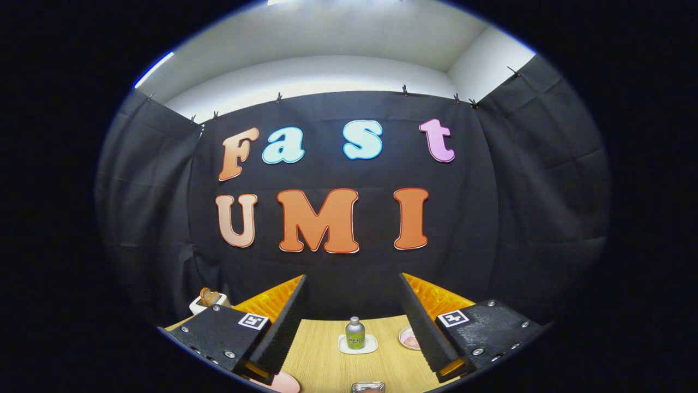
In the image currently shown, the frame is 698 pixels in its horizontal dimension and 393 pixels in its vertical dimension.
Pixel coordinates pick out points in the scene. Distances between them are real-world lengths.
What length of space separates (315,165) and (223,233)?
65.0 cm

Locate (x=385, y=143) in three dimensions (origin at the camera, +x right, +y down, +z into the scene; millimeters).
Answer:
(155, -335, 811)

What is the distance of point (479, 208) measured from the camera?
30.71 inches

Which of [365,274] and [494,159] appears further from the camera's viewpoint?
[494,159]

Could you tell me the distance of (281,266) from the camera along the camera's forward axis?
738 millimetres

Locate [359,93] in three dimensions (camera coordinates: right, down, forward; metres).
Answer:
(0.034, -0.748, 0.863)

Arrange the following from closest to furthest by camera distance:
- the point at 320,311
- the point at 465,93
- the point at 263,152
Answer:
1. the point at 320,311
2. the point at 263,152
3. the point at 465,93

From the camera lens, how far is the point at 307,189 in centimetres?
77.3

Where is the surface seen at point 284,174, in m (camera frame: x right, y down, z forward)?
(-0.325, -0.155, 0.784)

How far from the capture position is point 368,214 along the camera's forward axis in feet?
2.506

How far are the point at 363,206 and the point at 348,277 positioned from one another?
369mm

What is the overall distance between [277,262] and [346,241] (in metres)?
0.347

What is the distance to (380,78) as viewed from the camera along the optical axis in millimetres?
937

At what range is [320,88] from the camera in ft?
2.975

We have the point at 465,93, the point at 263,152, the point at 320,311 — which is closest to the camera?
the point at 320,311

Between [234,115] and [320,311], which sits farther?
[234,115]

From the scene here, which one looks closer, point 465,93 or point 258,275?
point 258,275

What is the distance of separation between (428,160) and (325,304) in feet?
3.110

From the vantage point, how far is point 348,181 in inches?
30.69

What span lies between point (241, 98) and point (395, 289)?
67.61 inches

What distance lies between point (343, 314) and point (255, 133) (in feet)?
3.875

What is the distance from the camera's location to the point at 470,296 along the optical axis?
28.37 inches

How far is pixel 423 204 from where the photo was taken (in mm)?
777
